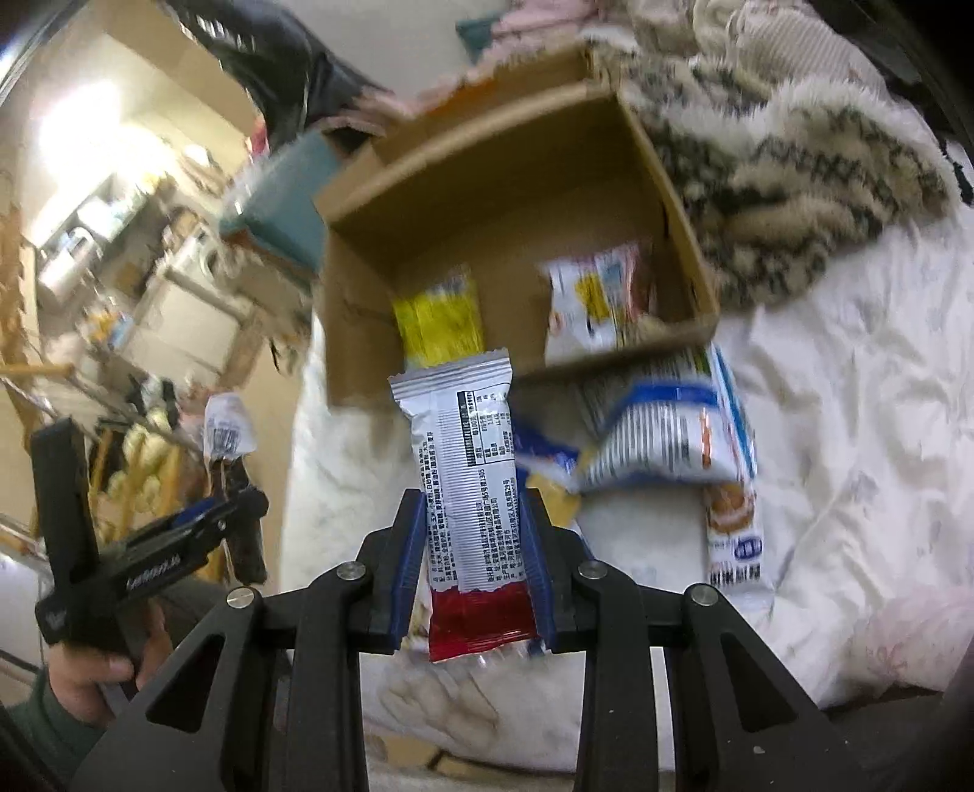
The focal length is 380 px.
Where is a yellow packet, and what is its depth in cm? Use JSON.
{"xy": [439, 323], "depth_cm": 31.4}
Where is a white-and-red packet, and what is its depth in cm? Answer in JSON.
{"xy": [600, 299], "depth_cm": 24.0}
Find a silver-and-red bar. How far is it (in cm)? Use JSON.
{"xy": [469, 488], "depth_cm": 11.9}
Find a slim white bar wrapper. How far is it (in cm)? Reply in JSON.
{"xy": [737, 537], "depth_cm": 16.1}
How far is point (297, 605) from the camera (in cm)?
6.7
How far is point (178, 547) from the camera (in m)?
0.128
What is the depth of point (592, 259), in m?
0.241
